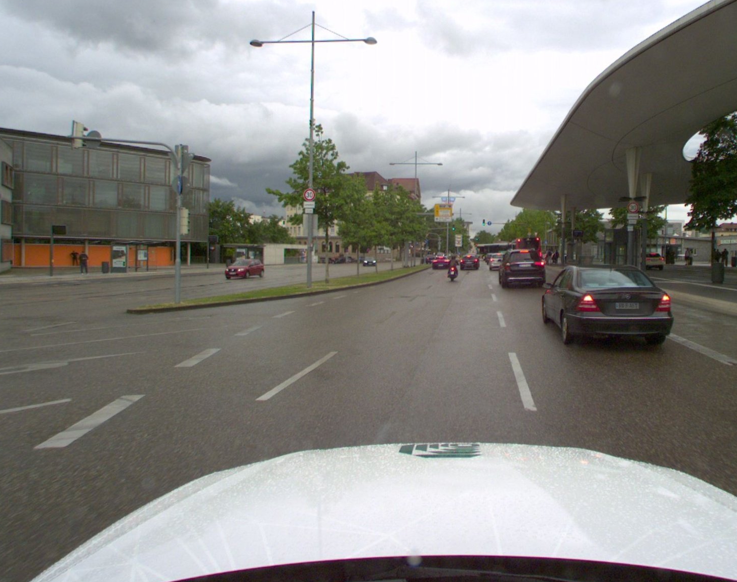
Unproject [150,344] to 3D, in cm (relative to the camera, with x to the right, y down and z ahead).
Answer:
(-398, 95, 993)

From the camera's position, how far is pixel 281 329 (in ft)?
37.5

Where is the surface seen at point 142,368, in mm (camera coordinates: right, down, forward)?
(-3200, 1085, 7751)

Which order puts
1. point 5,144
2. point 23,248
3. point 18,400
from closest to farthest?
point 18,400
point 5,144
point 23,248

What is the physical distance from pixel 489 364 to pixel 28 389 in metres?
5.92

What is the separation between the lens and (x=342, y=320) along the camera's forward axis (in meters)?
12.7

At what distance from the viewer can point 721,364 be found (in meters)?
6.39

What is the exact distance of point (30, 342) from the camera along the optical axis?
34.1ft

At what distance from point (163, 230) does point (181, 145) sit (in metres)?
49.4

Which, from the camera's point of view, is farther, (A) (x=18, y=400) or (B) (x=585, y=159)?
(B) (x=585, y=159)

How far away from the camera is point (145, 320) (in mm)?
13828

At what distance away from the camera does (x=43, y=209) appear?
55.1 metres

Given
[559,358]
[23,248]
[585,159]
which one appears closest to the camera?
[559,358]

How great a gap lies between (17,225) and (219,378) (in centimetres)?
5831

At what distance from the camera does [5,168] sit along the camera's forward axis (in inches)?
1829

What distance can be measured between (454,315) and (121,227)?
2171 inches

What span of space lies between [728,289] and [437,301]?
1101cm

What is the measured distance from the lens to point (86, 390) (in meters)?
6.59

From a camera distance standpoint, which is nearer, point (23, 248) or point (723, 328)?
point (723, 328)

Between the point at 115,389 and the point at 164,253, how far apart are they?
201 feet

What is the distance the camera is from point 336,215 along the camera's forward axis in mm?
25790

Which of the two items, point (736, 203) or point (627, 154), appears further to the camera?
point (627, 154)

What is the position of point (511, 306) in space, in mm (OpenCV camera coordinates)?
(4453, 472, 14686)
